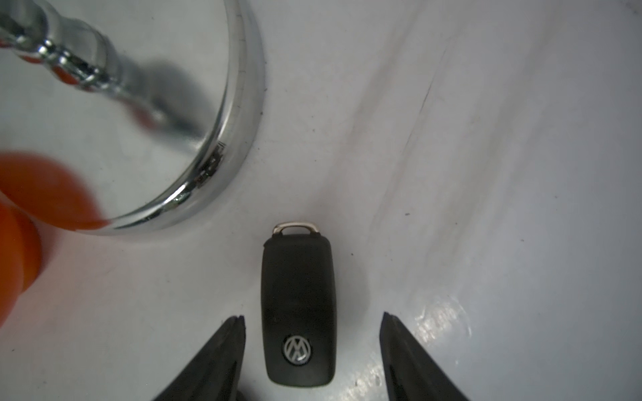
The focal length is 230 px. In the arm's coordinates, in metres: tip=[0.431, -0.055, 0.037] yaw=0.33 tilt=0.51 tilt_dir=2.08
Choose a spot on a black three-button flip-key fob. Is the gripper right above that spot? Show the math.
Black three-button flip-key fob: at (297, 274)
Spot straight below the gripper: (313, 327)
Gap right in the picture ≈ -0.008 m
Gap up in the picture ≈ 0.021 m
Picture right, in the arm's axes = (cos(yaw), sin(yaw)) = (cos(0.33), sin(0.33)) = (0.946, 0.324)
Picture up, in the arm's axes = (-sin(yaw), cos(yaw)) = (-0.324, 0.946)
Move = gap right × picture right + gap up × picture up = -0.008 × (0.946, 0.324) + 0.021 × (-0.324, 0.946) = (-0.014, 0.017) m
Target = tip + move = (0.431, -0.055) + (-0.014, 0.017) = (0.417, -0.038) m
Distance to move = √((-0.014)² + 0.017²) = 0.022 m
Lined up (within 0.02 m)? 0.022 ≥ 0.02, so no
